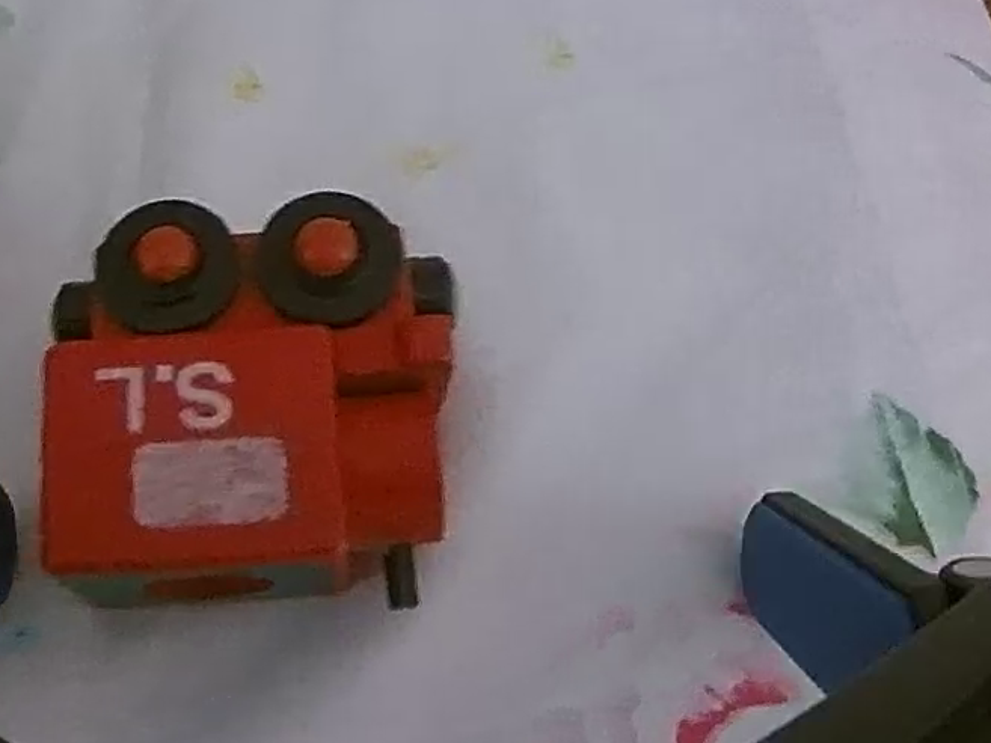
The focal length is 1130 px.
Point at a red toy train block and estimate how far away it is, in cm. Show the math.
Pixel: (239, 397)
Edges: (44, 396), (440, 400)
Size in pixels = sqrt((440 - 44)**2 + (400 - 396)**2) = 396 px
True size ~ 4.9 cm
Distance = focal length * true size / size in pixels = 1130 * 4.9 / 396 = 14.0 cm
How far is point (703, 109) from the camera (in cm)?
18.9
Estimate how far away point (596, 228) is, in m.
0.18
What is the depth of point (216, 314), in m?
0.13
